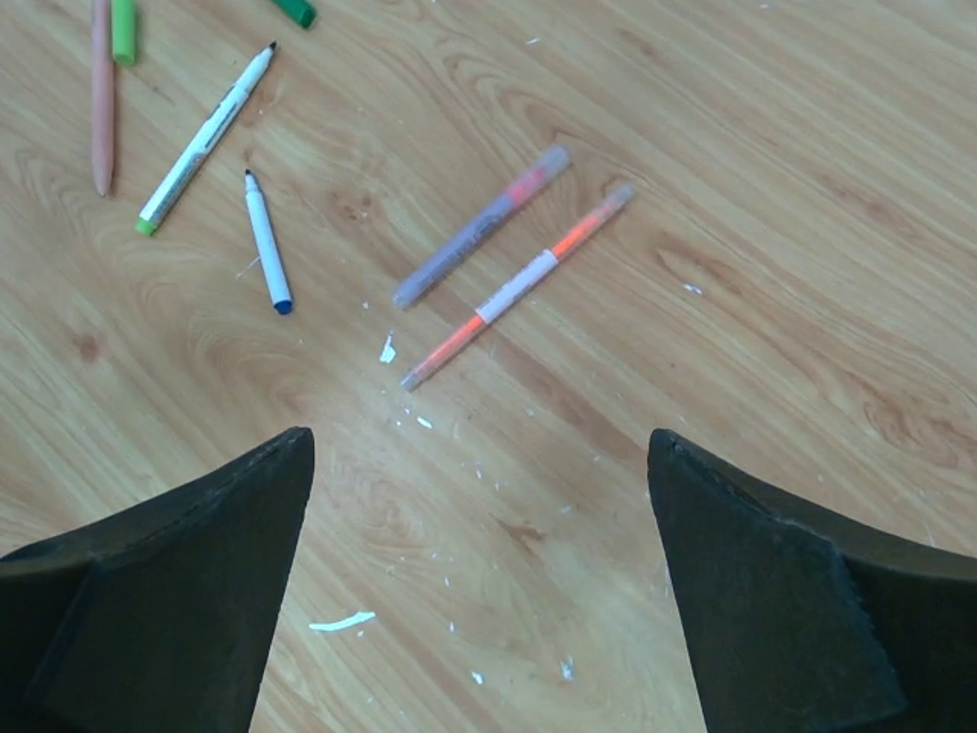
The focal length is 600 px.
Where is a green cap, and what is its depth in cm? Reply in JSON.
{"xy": [127, 37], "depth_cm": 34.7}
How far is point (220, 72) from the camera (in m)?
0.349
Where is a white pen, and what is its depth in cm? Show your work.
Location: (211, 130)
Edge pixels: (141, 231), (274, 41)
Size in pixels = √((274 − 141)² + (231 − 41)²) = 232 px
Actual size ≈ 13.4 cm
Distance from the camera = focal length × actual size / size in pixels = 600 × 13.4 / 232 = 34.7 cm
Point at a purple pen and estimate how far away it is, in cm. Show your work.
Location: (554, 161)
Edge pixels: (396, 305), (565, 151)
Size in pixels = √((565 − 396)² + (305 − 151)²) = 229 px
Actual size ≈ 12.0 cm
Distance from the camera = focal length × actual size / size in pixels = 600 × 12.0 / 229 = 31.4 cm
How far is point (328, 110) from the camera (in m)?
0.337
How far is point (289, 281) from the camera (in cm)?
32.4
